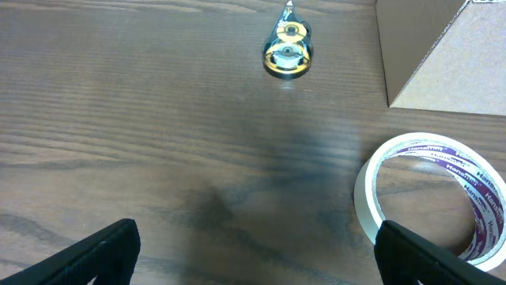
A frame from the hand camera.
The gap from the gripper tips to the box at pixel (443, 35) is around 6.2 in.
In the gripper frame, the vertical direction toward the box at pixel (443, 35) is up.
